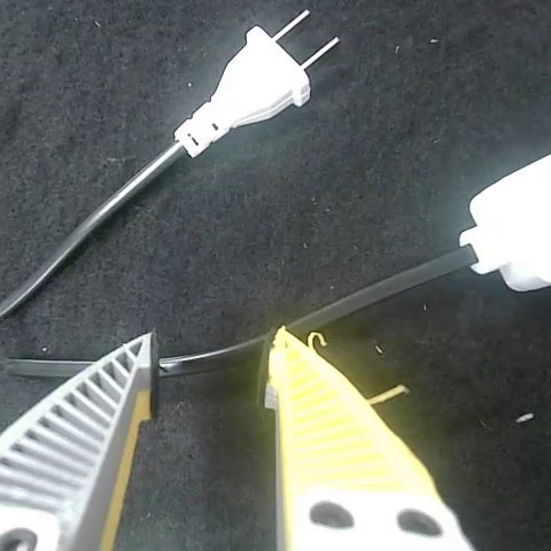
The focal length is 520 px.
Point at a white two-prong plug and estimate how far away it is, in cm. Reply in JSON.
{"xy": [263, 79], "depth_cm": 14.7}
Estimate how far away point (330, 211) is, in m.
0.149
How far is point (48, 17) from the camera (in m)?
0.174
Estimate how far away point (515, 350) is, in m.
0.135
